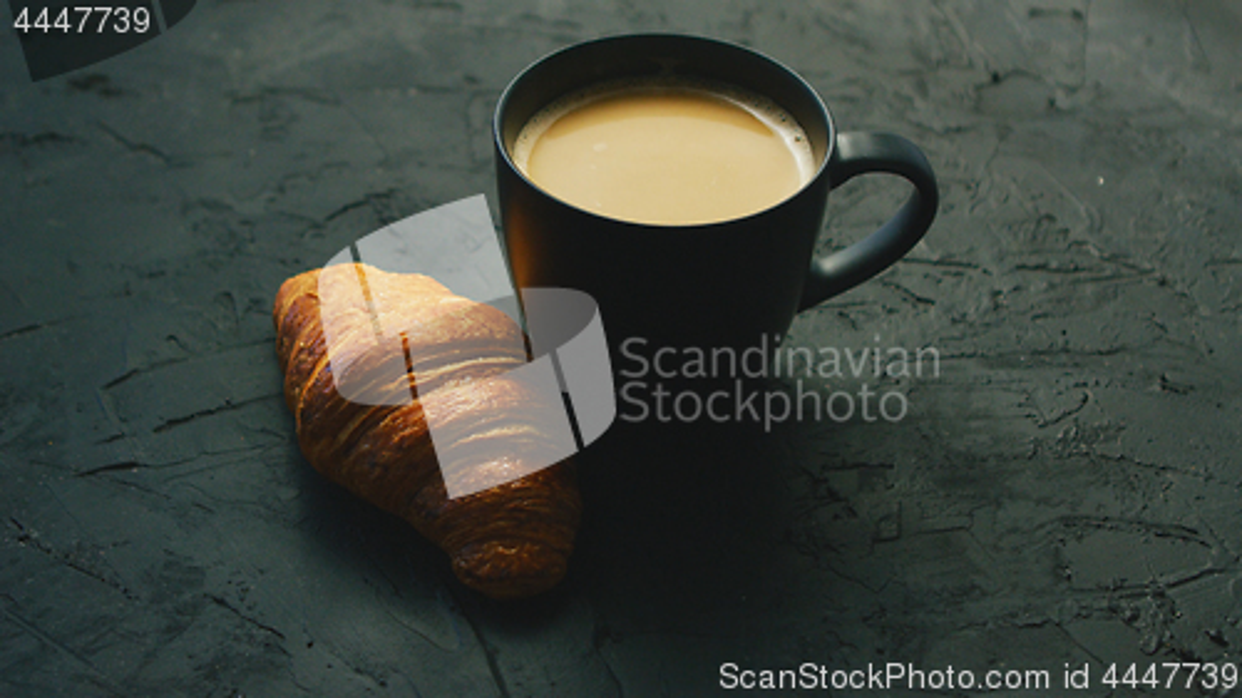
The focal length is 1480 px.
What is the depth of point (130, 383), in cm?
41.2
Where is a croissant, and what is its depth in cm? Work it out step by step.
Position in the image: (401, 433)
Opposite edges: (301, 274), (560, 580)
Apparent size = sqrt((560 - 301)**2 + (580 - 274)**2) = 401 px
Actual size ~ 10.2 cm
Depth = focal length * actual size / apparent size = 1480 * 10.2 / 401 = 37.6 cm
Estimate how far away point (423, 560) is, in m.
0.376
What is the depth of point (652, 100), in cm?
40.2
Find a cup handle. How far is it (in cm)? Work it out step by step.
Position in the image: (888, 234)
Opposite edges: (806, 309), (905, 140)
Apparent size = sqrt((905 - 806)**2 + (309 - 140)**2) = 196 px
Actual size ~ 5.1 cm
Depth = focal length * actual size / apparent size = 1480 * 5.1 / 196 = 38.5 cm
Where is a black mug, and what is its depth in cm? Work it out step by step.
Position in the image: (699, 259)
Opposite edges: (500, 185), (917, 239)
Apparent size = sqrt((917 - 500)**2 + (239 - 185)**2) = 420 px
Actual size ~ 10.4 cm
Depth = focal length * actual size / apparent size = 1480 * 10.4 / 420 = 36.6 cm
